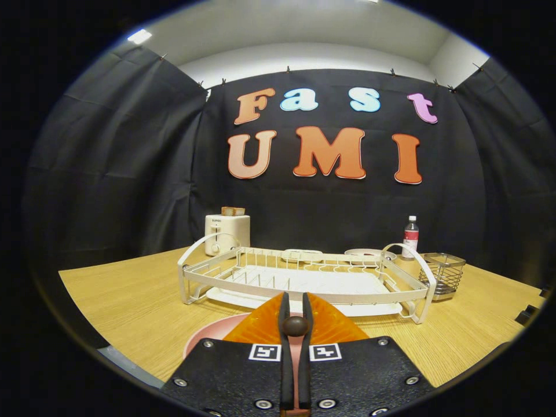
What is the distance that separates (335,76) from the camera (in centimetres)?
87.9

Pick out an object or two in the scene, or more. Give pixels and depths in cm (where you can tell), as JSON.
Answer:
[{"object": "dish rack", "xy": [306, 278], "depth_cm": 41.7}, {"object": "plate", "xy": [210, 332], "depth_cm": 17.7}, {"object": "spoon", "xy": [295, 325], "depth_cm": 8.3}, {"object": "table", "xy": [115, 301]}, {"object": "white boxy toaster", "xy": [227, 227], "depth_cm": 60.1}, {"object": "basket", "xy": [442, 272]}]

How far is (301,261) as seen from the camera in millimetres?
579

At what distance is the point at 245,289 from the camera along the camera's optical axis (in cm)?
25.0

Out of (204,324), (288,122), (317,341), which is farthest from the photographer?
(288,122)

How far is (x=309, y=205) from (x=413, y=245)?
0.493 meters

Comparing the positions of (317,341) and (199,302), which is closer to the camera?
(317,341)

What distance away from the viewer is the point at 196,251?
692 mm

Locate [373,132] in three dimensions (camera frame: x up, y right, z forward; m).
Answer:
(0.443, 0.466, 0.794)

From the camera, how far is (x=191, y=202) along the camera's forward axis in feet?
3.446

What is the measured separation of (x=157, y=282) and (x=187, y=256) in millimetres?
158

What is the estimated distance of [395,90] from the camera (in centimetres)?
75.9

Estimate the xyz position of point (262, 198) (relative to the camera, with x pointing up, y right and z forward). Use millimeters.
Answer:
(58, -79, 932)

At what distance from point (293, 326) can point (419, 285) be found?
9.67 inches

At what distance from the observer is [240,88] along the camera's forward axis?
1063 millimetres

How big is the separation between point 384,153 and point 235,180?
2.537ft

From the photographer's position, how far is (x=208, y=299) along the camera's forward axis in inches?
11.88

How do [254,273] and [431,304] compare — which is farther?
[254,273]
